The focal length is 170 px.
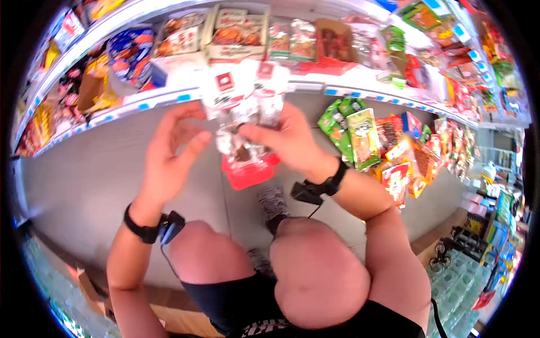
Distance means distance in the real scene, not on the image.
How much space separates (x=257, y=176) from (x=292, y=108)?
0.116 meters

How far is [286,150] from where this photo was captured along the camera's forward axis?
0.807 feet

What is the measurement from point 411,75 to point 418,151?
424 millimetres

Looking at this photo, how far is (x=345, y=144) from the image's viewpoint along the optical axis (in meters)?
0.657

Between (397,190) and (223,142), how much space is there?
0.808 m

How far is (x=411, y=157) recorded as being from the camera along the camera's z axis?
647mm

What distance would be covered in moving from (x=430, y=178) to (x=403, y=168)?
0.986ft

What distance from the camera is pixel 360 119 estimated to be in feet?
2.076

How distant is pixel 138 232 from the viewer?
0.196 m

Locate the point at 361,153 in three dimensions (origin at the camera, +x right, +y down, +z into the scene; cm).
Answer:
(37.7, -5.1, 67.6)

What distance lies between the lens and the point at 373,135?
2.167ft

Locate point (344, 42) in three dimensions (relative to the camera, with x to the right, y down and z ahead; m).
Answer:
(0.241, -0.422, 0.442)

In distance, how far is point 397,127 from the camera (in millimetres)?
705

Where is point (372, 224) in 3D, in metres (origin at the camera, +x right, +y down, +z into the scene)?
(0.209, 0.125, 0.307)

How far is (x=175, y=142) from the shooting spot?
0.237m

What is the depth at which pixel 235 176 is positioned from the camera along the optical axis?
0.867ft
